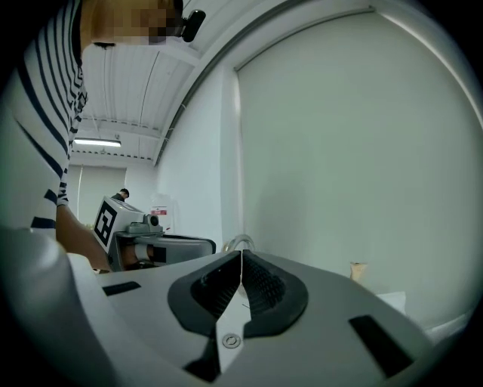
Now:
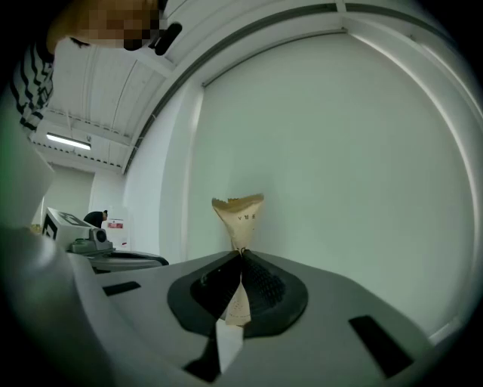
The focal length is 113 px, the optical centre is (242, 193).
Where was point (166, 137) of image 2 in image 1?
[212, 123]
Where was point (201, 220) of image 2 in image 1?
[261, 200]
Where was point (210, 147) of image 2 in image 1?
[262, 131]
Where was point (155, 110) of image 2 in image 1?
[184, 100]
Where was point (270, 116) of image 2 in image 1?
[325, 101]
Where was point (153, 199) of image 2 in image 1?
[208, 183]
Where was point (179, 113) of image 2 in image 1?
[222, 99]
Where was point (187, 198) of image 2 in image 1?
[242, 180]
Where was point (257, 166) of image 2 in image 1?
[320, 148]
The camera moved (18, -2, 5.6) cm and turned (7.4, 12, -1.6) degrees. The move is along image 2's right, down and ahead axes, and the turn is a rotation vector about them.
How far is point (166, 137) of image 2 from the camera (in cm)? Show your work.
Same point in image 1: (212, 123)
Lens distortion: too large to triangulate
Depth ≈ 65.1 cm
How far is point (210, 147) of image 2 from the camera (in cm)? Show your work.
Same point in image 1: (262, 131)
Lens distortion: too large to triangulate
Depth ≈ 61.5 cm
